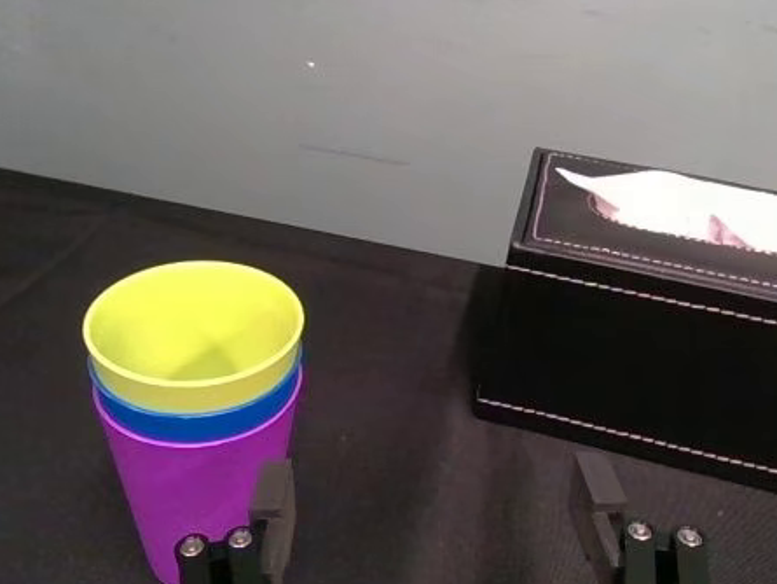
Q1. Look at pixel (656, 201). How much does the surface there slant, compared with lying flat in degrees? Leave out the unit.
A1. 20

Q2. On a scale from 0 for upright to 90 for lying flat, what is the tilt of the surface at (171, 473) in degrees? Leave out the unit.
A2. 7

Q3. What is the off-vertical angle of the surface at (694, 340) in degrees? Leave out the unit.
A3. 1

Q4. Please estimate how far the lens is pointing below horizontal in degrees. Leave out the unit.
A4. 33

